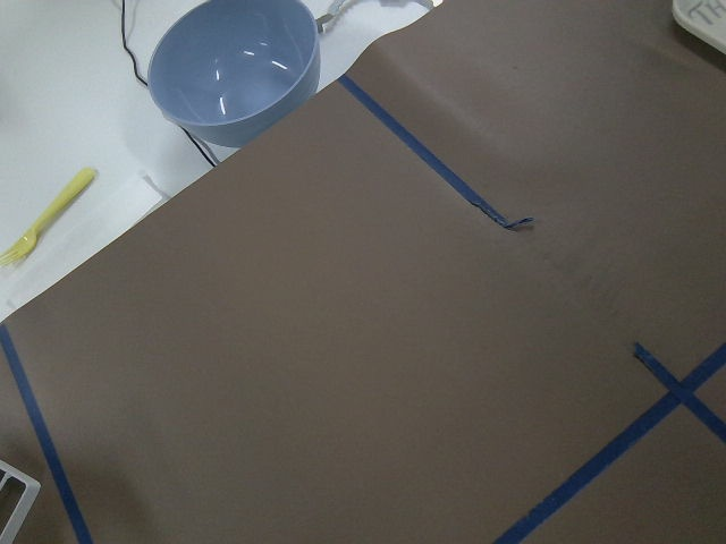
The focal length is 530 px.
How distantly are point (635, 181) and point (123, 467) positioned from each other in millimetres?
458

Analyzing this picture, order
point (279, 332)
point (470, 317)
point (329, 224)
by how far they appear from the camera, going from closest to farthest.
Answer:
1. point (470, 317)
2. point (279, 332)
3. point (329, 224)

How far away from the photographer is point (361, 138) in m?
0.484

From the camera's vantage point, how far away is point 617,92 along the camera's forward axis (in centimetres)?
45.1

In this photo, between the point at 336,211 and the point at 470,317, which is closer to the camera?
the point at 470,317

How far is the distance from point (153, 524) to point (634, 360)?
36.3 centimetres

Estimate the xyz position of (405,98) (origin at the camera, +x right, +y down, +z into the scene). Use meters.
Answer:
(0.039, -0.166, 0.493)

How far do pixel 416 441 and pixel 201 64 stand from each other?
49.3 cm

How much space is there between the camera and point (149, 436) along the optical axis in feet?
1.352

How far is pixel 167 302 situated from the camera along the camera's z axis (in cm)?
45.7

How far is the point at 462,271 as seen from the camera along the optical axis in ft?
1.360

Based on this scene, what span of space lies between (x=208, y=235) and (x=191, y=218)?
0.090ft

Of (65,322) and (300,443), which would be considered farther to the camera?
(65,322)

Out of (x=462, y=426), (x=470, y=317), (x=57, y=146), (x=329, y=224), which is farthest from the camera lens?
(x=57, y=146)

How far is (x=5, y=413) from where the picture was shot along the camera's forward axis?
0.445m

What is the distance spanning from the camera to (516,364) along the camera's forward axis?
0.379 meters

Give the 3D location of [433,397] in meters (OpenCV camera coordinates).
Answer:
(0.051, 0.088, 0.381)

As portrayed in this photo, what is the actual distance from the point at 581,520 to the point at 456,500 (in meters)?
0.078

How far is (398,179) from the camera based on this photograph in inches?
18.08

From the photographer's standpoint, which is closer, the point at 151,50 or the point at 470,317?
the point at 470,317

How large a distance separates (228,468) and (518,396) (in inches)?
8.57

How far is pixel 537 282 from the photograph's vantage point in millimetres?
399

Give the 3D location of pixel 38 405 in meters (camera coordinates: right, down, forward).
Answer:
(-0.274, 0.110, 0.442)
